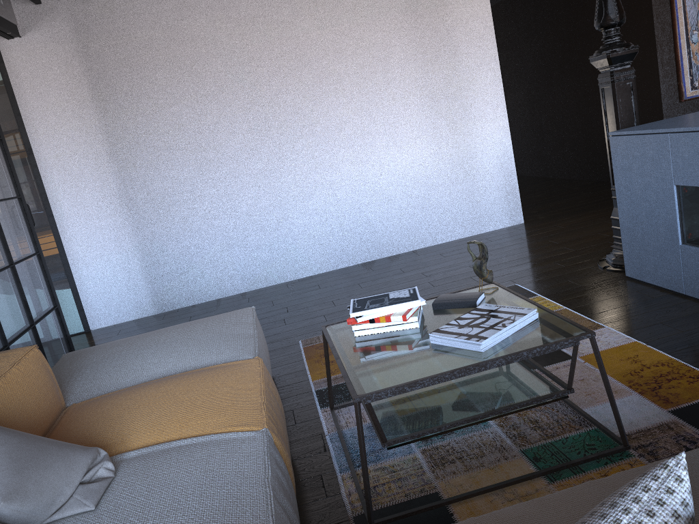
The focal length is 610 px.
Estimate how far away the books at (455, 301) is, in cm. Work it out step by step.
Edges: (432, 304), (484, 297)
True size ≈ 20.9 cm
Size in pixels = √((484 − 432)² + (304 − 297)²) = 52 px
Distance = focal length × true size / size in pixels = 610 × 20.9 / 52 = 245.2 cm
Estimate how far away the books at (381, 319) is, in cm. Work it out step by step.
Edges: (347, 324), (414, 313)
True size ≈ 25.7 cm
Size in pixels = √((414 − 347)² + (324 − 313)²) = 68 px
Distance = focal length × true size / size in pixels = 610 × 25.7 / 68 = 230.5 cm
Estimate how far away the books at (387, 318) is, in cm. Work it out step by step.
Edges: (347, 324), (415, 312)
True size ≈ 26.5 cm
Size in pixels = √((415 − 347)² + (324 − 312)²) = 69 px
Distance = focal length × true size / size in pixels = 610 × 26.5 / 69 = 234.3 cm
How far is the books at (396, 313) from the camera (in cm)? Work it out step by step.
Edges: (347, 323), (425, 304)
True size ≈ 30.4 cm
Size in pixels = √((425 − 347)² + (323 − 304)²) = 80 px
Distance = focal length × true size / size in pixels = 610 × 30.4 / 80 = 231.8 cm
